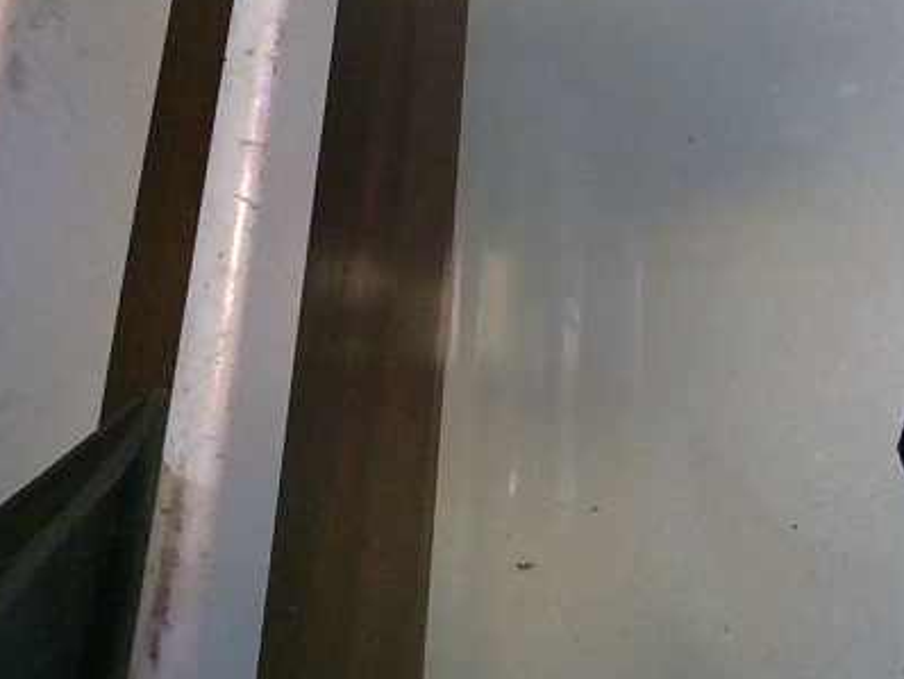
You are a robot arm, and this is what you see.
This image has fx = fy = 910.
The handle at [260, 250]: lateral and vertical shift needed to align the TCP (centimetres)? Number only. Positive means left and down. [+2.9, -2.0]
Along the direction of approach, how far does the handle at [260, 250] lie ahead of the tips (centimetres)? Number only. 0.6
